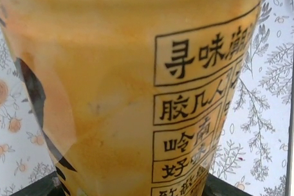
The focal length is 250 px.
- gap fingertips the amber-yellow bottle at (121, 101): 10.2cm
